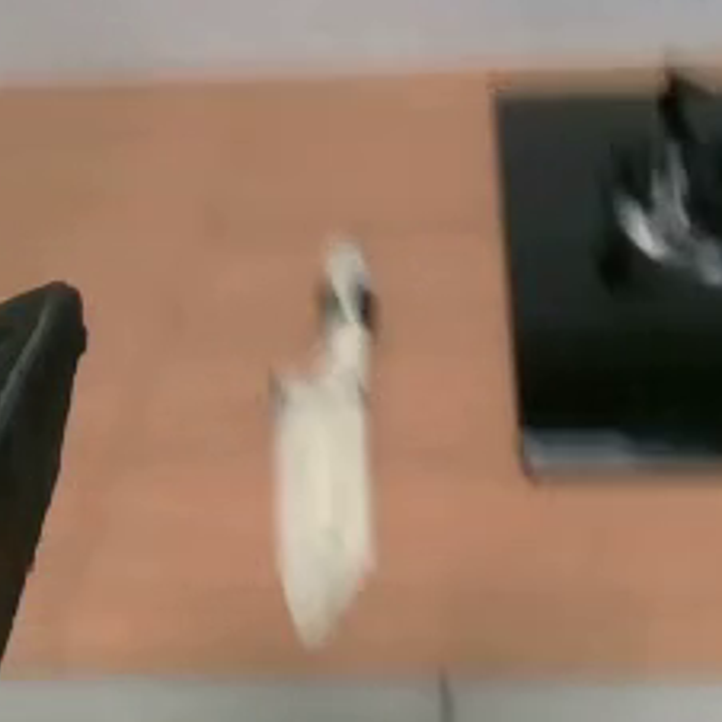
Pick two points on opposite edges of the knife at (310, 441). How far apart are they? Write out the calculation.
Real size ≈ 4.6 cm
Endpoints: (272, 441), (368, 443)
Apparent size = √((368 - 272)² + (443 - 441)²) = 96 px
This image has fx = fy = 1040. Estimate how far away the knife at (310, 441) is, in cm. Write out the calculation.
Distance = focal length · real size / apparent size = 1040 · 4.6 / 96 = 49.8 cm
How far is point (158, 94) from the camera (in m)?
0.832
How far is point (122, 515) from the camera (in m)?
0.472
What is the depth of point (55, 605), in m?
0.433
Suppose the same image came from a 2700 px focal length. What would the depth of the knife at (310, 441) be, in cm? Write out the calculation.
Distance = focal length · real size / apparent size = 2700 · 4.6 / 96 = 129.4 cm
